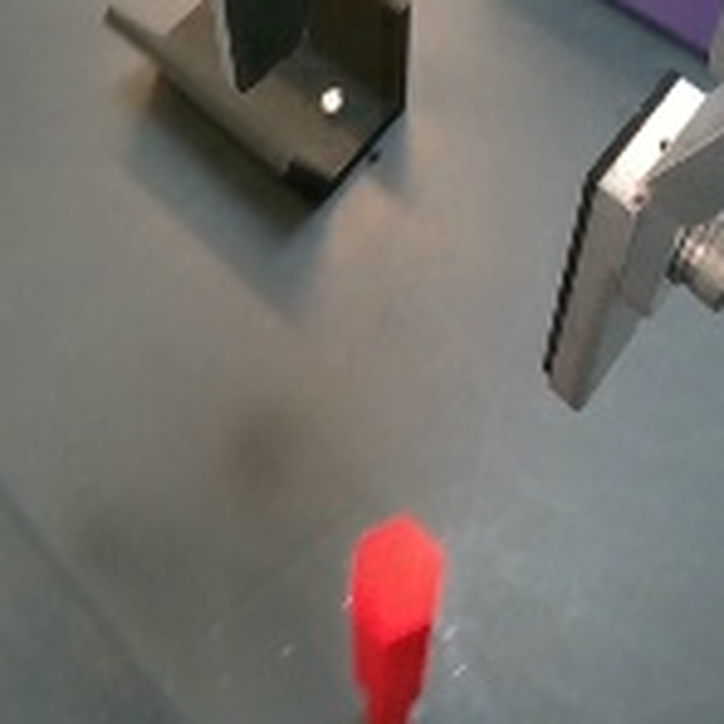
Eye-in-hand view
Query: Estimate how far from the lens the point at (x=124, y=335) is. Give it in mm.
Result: About 331 millimetres.
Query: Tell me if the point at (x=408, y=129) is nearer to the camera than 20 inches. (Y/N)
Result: Y.
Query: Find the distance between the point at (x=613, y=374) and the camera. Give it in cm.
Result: The depth is 31.9 centimetres.
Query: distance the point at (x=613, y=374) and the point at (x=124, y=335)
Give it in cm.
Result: Just about 20.9 centimetres.
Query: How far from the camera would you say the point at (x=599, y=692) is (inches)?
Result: It's roughly 10.5 inches from the lens.
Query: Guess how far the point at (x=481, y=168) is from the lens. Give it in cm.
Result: Its depth is about 36.8 centimetres.
